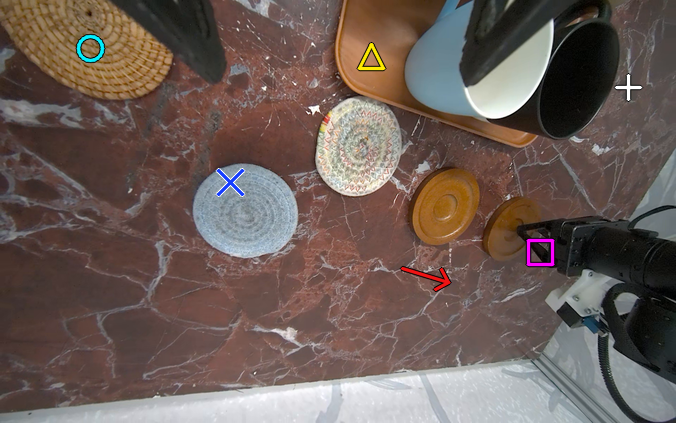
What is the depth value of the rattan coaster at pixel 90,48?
I'd estimate 0.188 metres.
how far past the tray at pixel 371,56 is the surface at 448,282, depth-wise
That's about 0.166 metres.
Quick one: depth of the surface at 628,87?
The depth is 0.373 metres.
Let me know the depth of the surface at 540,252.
Depth: 0.357 metres.
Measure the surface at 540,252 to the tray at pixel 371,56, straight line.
approx 0.353 metres
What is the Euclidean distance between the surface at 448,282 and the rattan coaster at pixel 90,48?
Just about 0.500 metres.
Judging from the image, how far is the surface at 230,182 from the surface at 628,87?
approx 0.597 metres
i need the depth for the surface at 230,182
The camera is 0.248 metres from the surface at 230,182.
